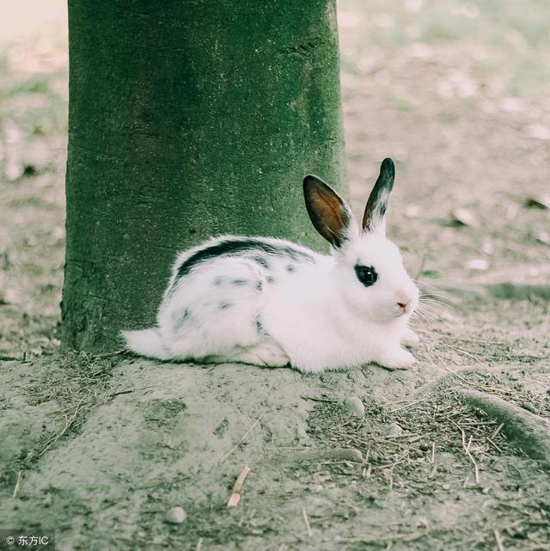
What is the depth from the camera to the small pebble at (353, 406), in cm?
332.4
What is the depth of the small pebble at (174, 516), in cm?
275.2
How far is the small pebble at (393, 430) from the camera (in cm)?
322.9
